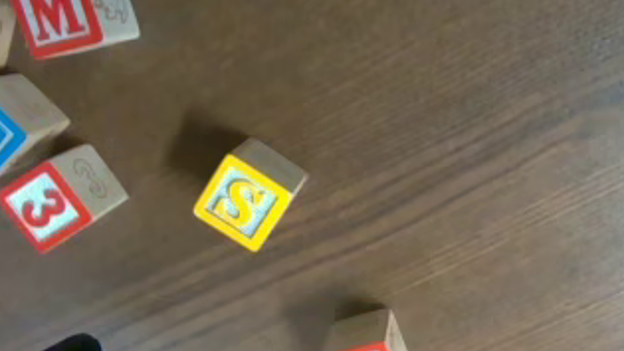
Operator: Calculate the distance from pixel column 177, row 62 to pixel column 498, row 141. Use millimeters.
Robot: Roughly 142mm.
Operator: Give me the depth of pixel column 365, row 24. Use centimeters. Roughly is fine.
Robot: Roughly 27cm.
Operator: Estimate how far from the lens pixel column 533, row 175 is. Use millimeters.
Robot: Roughly 270mm.
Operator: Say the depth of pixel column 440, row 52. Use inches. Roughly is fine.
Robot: Roughly 10in.
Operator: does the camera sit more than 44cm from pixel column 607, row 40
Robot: No.
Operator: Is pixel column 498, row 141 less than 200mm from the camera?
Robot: No.
